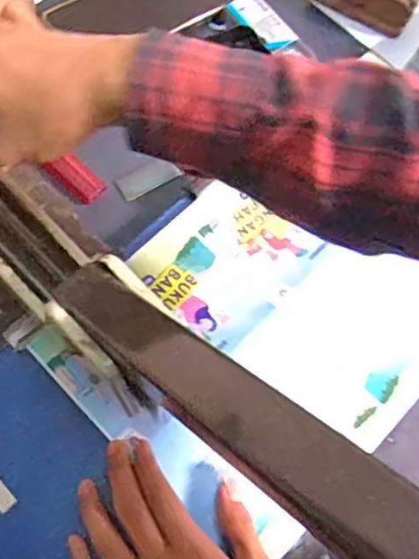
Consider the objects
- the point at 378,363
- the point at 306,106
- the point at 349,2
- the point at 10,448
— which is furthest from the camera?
the point at 349,2

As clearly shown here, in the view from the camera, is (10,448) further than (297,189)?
Yes

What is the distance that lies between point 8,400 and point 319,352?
229 mm

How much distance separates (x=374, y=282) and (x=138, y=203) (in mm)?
205

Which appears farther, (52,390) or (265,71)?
(52,390)

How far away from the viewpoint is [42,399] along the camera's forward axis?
1.379ft

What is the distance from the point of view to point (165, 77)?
0.272 meters

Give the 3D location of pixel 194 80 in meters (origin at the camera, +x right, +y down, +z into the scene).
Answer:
(-0.007, -0.090, 0.272)

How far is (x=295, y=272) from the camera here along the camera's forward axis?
1.513 feet

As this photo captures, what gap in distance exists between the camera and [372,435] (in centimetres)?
42.9

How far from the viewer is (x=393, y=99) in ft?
0.888

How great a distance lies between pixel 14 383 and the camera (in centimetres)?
42.5

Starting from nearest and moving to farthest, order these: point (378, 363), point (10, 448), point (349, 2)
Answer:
point (10, 448), point (378, 363), point (349, 2)

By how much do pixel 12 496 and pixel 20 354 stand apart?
97 millimetres

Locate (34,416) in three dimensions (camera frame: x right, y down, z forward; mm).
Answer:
(-124, 97, 417)

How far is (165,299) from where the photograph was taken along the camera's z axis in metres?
0.452

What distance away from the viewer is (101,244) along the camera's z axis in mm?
464

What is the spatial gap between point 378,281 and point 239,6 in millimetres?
291

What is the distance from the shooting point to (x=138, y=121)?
0.284 m

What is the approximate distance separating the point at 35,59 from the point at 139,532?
0.279 metres

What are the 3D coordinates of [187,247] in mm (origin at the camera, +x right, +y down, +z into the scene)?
(-18, -25, 467)

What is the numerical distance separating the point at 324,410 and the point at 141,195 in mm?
231
